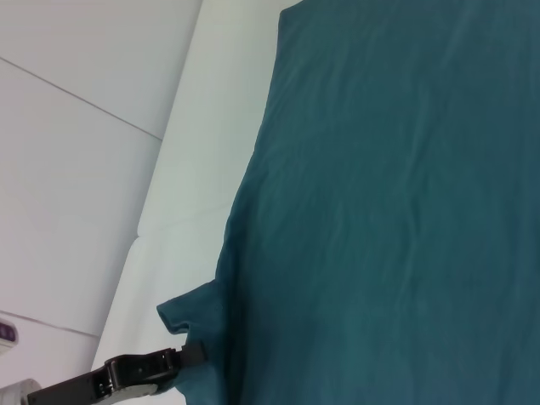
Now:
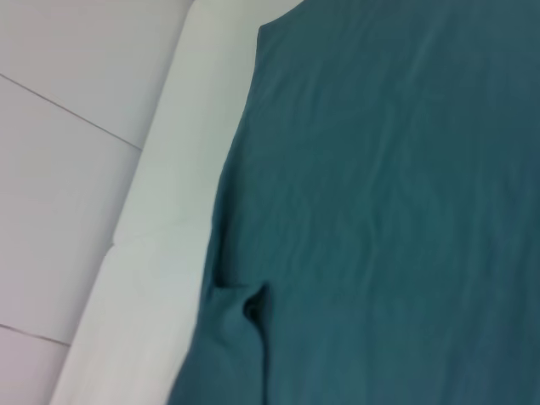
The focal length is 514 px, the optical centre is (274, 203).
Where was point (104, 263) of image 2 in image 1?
[128, 255]
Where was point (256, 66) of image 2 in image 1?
[278, 53]
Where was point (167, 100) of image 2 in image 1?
[186, 89]
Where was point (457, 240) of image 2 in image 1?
[502, 237]
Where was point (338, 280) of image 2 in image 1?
[373, 277]
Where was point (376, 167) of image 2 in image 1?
[410, 159]
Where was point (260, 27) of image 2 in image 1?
[282, 12]
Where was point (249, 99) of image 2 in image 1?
[272, 88]
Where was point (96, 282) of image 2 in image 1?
[121, 275]
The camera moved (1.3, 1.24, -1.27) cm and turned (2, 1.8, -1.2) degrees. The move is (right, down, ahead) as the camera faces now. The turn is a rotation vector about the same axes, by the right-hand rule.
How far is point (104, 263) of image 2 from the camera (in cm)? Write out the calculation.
Same point in image 1: (128, 255)
Lens distortion: small
Without the rotation = (128, 255) rotated by (-2, -1.8, 1.2) degrees = (108, 270)
Disparity in y = 270 − 263 = 7 px, too small to triangulate
Estimated depth ≈ 90.6 cm
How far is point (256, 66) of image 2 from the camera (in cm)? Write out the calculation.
Same point in image 1: (278, 53)
Lens distortion: small
Without the rotation = (278, 53) rotated by (-2, -1.8, 1.2) degrees = (265, 72)
Disparity in x = 265 − 256 = 9 px, too small to triangulate
Estimated depth ≈ 74.5 cm
